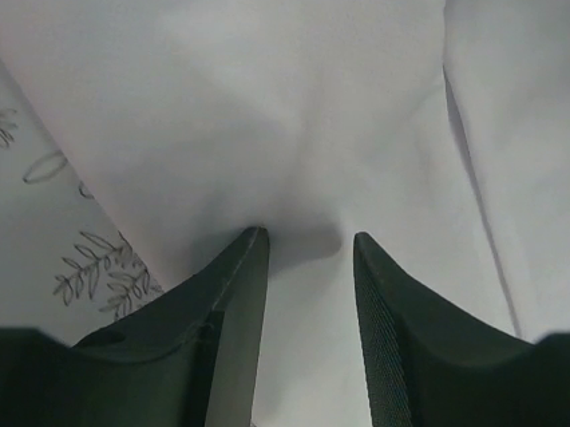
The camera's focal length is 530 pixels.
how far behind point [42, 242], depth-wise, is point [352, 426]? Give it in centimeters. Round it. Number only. 7
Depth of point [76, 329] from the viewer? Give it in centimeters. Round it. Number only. 14
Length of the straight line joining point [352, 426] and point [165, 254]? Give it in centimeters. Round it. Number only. 10
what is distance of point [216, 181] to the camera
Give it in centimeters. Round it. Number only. 14
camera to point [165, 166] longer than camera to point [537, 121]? nope
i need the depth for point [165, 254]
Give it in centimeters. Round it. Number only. 14
